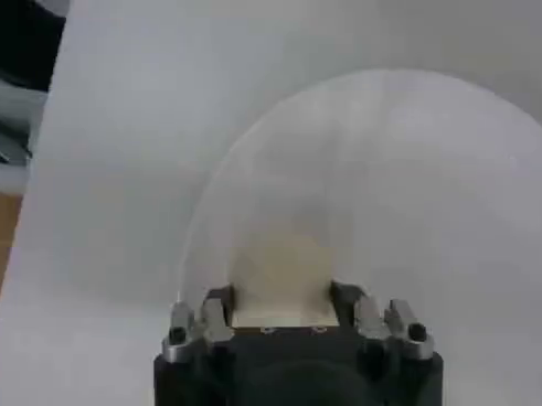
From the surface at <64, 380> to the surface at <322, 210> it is 8.3 in.
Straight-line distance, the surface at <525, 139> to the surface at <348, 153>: 5.1 in.
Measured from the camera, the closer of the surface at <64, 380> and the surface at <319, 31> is the surface at <64, 380>.
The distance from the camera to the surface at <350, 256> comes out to 10.2 in.
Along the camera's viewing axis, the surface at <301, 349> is 5.0 in out.
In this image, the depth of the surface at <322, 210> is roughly 10.3 in.
